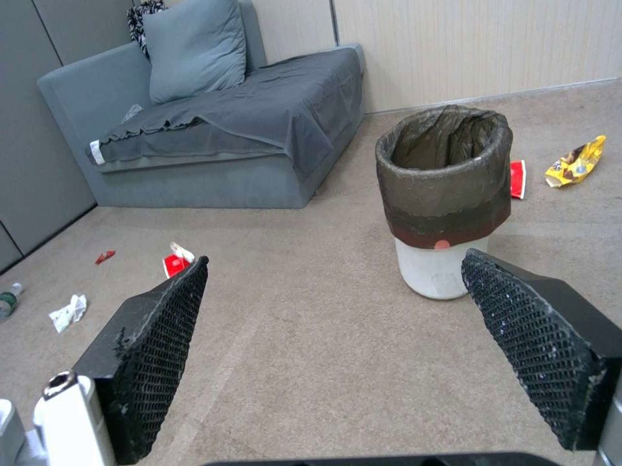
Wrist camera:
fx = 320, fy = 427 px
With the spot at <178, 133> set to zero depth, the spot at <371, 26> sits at thirty centimetres.
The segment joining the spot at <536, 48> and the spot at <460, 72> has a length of thirty centimetres.
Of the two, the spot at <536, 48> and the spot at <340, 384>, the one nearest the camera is the spot at <340, 384>.
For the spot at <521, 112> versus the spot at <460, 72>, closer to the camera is the spot at <521, 112>.
